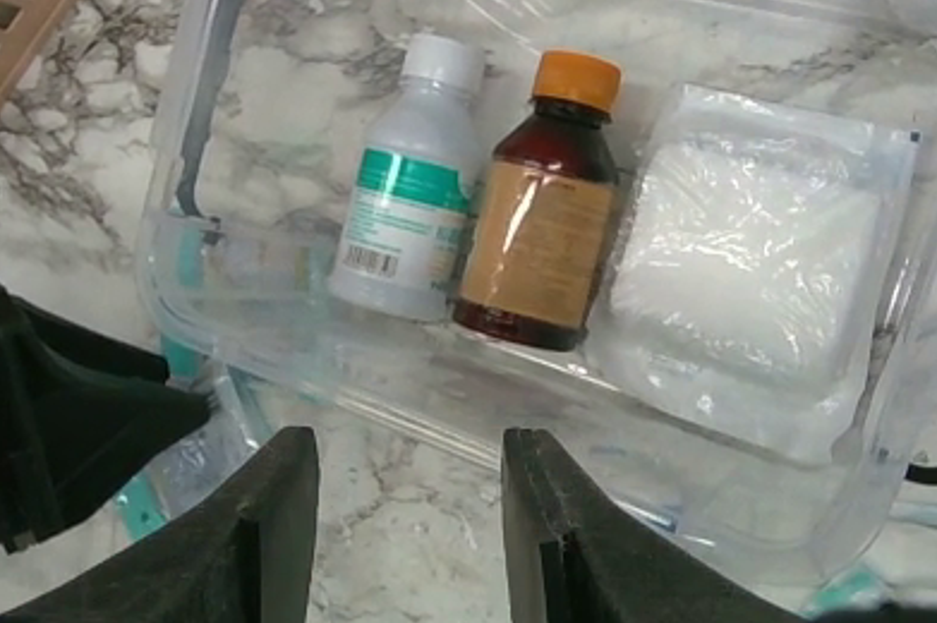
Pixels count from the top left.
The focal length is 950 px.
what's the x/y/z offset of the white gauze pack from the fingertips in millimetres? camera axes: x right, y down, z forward [105, -43, 158]
